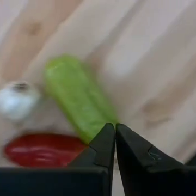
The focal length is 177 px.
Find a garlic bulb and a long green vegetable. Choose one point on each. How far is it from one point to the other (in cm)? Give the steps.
Garlic bulb: at (16, 101), depth: about 16.8 cm
Long green vegetable: at (78, 98), depth: about 16.8 cm
Offset across the image: about 6.0 cm
Depth offset = 16.8 - 16.8 = 0.0 cm
Total distance = sqrt(offset across the image^2 + depth offset^2) = sqrt(6.0^2 + 0.0^2) = 6.0 cm
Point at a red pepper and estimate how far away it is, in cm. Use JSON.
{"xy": [43, 149], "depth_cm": 19.6}
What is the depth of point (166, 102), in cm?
21.6
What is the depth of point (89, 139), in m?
0.178
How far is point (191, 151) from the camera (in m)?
0.231
